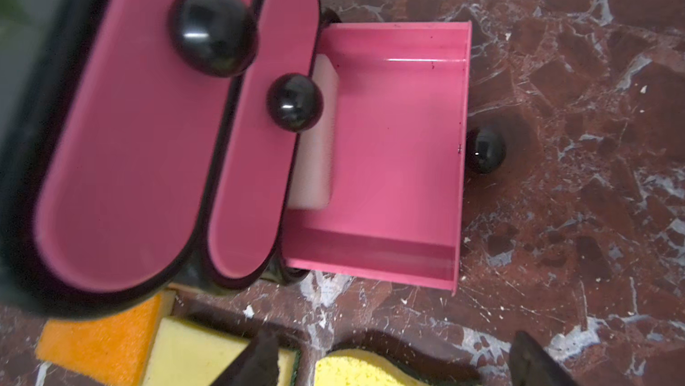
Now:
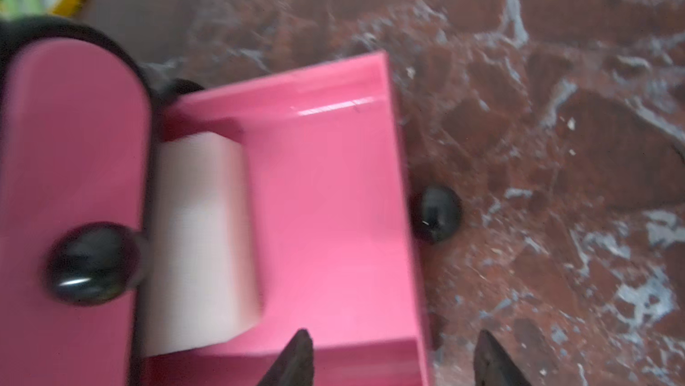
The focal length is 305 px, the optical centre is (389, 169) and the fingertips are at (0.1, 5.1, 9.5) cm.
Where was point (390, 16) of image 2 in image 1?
out of view
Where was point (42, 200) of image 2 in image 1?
[272, 50]
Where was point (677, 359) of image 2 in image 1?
out of view
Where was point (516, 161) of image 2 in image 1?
[592, 113]
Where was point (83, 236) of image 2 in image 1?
[294, 79]
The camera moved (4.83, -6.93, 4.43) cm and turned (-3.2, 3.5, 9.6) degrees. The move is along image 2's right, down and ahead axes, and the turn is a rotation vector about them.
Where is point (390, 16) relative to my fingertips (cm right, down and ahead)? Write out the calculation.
In image 1: out of view, so can't triangulate
Depth by eye: about 21.5 cm
Right of the camera: about 0.0 cm
Down from the camera: about -10.1 cm
Offset = (right, down, depth) - fingertips = (0.0, -10.1, 21.5) - (0.1, 5.1, 9.5) = (-0.1, -15.2, 12.0) cm
Between the fingers? no
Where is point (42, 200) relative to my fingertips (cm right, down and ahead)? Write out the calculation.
In image 1: (272, 50)
Lens distortion: small
With the camera's turn undone = (272, 50) rotated by (3.2, -3.5, -9.6) degrees = (226, 50)
Parallax in x = 226 - 42 = 184 px
Pixels from centre = 226 - 389 = -163 px
Depth = (focal length * move right - pixels from centre * move ahead) / parallax = (305 * 4.83 - (-163) * 4.43) / 184 = (1473.15 - (-722.09)) / 184 = 2195.24 / 184 = 11.9 cm
Right of the camera = (x - centre x) * depth / focal length = (42 - 389) * 11.9 / 305 = -13.5 cm
Down from the camera = (y - centre y) * depth / focal length = (200 - 169) * 11.9 / 305 = 1.2 cm
Offset = (right, down, depth) - fingertips = (-13.5, 1.2, 11.9) - (0.1, 5.1, 9.5) = (-13.6, -3.9, 2.4) cm
Between the fingers? no
